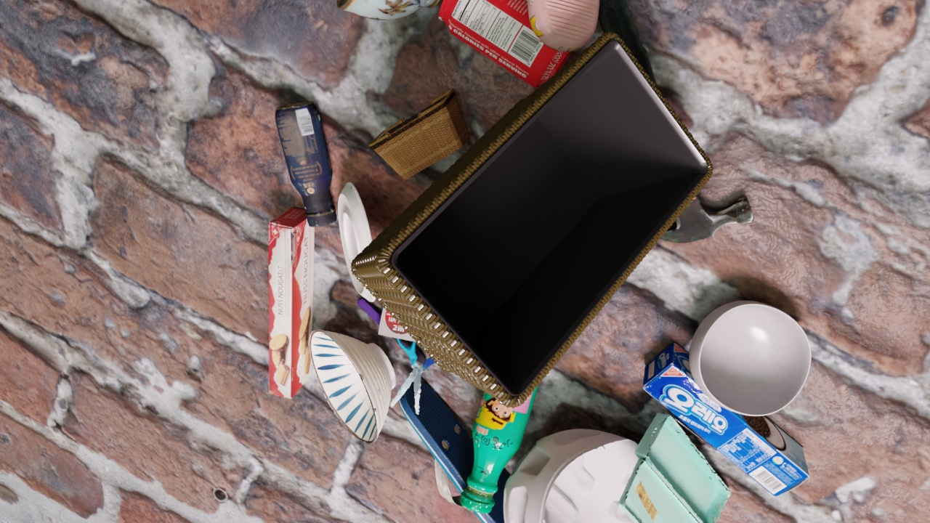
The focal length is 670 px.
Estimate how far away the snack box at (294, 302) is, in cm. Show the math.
Opposite edges: (291, 207), (291, 397)
Real size ≈ 27.1 cm
Apparent size = 397 - 207 = 190 px
Distance from the camera = focal length * real size / apparent size = 670 * 27.1 / 190 = 95.6 cm
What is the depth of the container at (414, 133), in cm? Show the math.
Opposite edges: (384, 161), (462, 114)
Real size ≈ 11.2 cm
Apparent size = sqrt((462 - 384)^2 + (161 - 114)^2) = 91 px
Distance from the camera = focal length * real size / apparent size = 670 * 11.2 / 91 = 82.5 cm
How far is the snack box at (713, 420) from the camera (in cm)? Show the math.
Opposite edges: (651, 360), (801, 483)
Real size ≈ 24.7 cm
Apparent size = sqrt((801 - 651)^2 + (483 - 360)^2) = 194 px
Distance from the camera = focal length * real size / apparent size = 670 * 24.7 / 194 = 85.3 cm
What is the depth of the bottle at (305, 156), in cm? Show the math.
Opposite edges: (293, 103), (324, 225)
Real size ≈ 16.4 cm
Apparent size = sqrt((324 - 293)^2 + (225 - 103)^2) = 126 px
Distance from the camera = focal length * real size / apparent size = 670 * 16.4 / 126 = 87.2 cm
